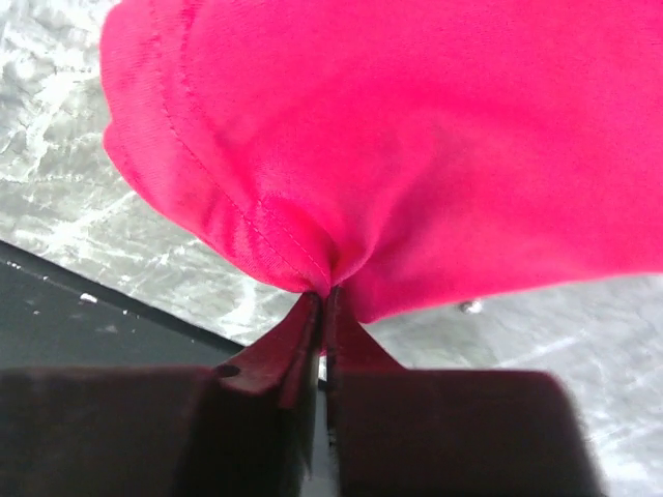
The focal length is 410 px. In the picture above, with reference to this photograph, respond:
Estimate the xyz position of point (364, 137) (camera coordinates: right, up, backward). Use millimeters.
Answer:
(7, 33, -123)

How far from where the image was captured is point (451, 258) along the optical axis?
148 millimetres

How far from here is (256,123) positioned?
0.119 metres

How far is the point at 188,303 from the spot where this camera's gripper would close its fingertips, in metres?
0.054

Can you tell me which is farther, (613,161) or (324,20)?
(613,161)

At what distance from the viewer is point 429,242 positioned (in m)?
0.145

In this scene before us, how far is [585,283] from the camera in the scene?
0.536ft

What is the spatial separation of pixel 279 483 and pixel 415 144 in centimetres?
9.8

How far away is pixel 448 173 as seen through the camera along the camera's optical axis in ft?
0.430

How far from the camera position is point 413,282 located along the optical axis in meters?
0.153

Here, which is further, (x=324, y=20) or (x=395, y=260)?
(x=395, y=260)

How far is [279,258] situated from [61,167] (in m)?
0.071

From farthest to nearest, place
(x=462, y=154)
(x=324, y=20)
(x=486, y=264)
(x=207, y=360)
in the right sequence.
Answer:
(x=207, y=360), (x=486, y=264), (x=462, y=154), (x=324, y=20)

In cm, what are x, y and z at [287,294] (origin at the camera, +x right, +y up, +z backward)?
(-2.0, -1.9, -15.7)

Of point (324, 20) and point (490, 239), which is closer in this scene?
point (324, 20)

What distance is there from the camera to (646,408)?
0.223 meters

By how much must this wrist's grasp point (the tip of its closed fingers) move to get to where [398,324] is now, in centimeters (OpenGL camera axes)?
(3.0, -1.4, -2.2)

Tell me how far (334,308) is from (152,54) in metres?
0.084

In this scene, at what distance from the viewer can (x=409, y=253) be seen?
146mm

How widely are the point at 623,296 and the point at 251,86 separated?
0.168 meters

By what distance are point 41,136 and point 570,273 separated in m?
0.184

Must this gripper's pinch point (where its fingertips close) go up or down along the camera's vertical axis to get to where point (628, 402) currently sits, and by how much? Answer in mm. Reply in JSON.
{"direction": "down", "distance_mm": 66}

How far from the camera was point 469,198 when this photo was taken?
136 mm

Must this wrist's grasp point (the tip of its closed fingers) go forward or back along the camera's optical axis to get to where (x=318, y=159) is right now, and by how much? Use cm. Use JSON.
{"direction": "back", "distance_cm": 2.3}

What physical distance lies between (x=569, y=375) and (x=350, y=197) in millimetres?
152

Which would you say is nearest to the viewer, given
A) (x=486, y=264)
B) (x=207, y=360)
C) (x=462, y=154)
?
(x=462, y=154)

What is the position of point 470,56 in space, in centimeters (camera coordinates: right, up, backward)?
(3.6, 5.2, -11.1)
